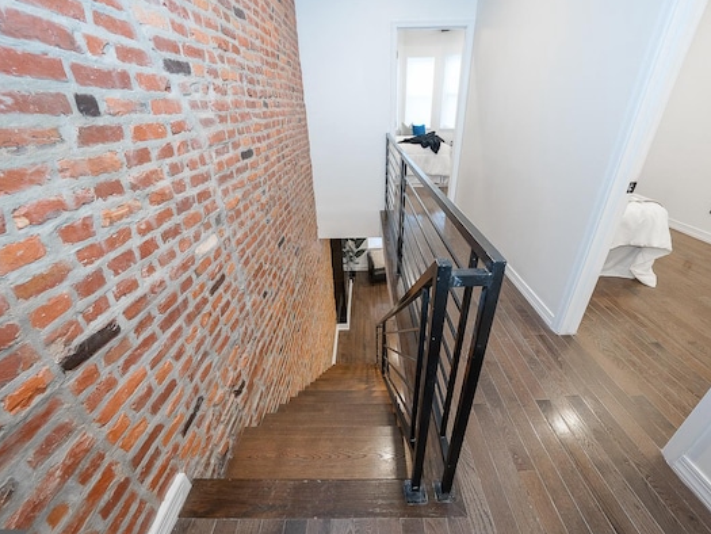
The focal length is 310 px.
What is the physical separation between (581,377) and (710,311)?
1511 millimetres

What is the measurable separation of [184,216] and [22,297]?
1.81ft

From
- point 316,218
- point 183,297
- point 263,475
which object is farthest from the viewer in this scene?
point 316,218

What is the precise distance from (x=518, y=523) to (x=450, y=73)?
27.8 feet

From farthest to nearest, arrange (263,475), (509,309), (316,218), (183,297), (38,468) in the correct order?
(316,218)
(509,309)
(263,475)
(183,297)
(38,468)

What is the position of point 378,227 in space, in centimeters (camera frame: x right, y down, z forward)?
(33, -54, 418)

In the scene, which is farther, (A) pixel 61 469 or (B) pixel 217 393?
(B) pixel 217 393

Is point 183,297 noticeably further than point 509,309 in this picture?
No

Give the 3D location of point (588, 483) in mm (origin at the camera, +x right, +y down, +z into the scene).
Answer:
(935, 864, 1178)

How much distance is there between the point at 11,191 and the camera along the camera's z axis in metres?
0.60

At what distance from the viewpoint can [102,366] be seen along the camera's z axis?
772 millimetres

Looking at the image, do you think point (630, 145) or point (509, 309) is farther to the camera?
point (509, 309)

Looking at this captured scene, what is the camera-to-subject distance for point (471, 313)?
2.13m

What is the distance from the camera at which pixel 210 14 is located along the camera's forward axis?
1.34 meters

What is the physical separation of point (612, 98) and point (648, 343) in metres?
1.50

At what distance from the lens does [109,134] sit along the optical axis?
806mm

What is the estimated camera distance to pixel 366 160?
377cm

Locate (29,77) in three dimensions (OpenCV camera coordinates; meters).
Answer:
(-0.64, -0.37, 0.63)

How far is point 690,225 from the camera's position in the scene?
11.6ft

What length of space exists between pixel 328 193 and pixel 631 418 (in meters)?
3.50

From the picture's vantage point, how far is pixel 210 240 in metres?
1.27

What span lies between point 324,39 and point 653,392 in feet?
12.8

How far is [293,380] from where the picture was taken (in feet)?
8.03
